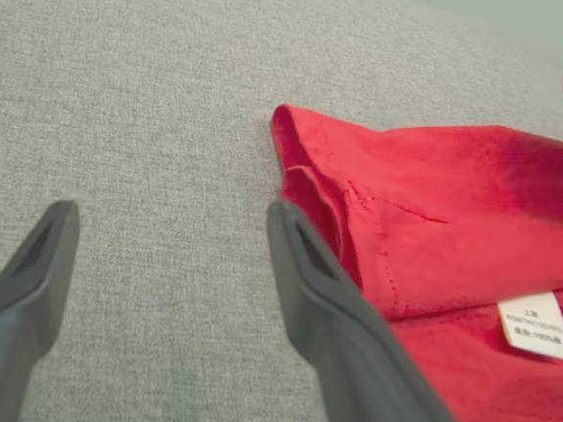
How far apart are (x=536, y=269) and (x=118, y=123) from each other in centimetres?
16.8

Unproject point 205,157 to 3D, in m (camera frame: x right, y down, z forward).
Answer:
(-0.031, -0.022, 0.195)

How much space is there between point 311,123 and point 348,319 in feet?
0.458

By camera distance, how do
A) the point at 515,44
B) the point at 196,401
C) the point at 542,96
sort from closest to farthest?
the point at 196,401 < the point at 542,96 < the point at 515,44

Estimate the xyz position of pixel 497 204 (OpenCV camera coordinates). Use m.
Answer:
(0.086, -0.003, 0.220)

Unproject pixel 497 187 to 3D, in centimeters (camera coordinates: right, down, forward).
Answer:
(8.9, -1.0, 22.6)

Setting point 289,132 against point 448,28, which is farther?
point 448,28

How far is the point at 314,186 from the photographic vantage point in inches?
7.16

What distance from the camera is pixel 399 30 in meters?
0.370

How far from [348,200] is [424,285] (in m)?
0.037

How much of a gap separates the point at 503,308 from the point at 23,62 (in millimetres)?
213

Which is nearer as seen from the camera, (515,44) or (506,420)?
(506,420)

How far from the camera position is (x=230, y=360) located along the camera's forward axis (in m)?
0.150

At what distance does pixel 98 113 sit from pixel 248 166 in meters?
0.067

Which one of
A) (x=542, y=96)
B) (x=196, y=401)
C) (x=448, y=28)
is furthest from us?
(x=448, y=28)

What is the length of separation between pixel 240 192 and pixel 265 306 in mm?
48

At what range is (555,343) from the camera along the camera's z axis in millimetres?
191

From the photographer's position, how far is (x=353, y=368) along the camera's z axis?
0.246ft

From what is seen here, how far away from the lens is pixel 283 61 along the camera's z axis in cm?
26.8

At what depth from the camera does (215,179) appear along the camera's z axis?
0.620ft

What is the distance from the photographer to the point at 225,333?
154 mm

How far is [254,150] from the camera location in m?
0.209

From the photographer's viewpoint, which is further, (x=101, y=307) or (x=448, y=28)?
(x=448, y=28)
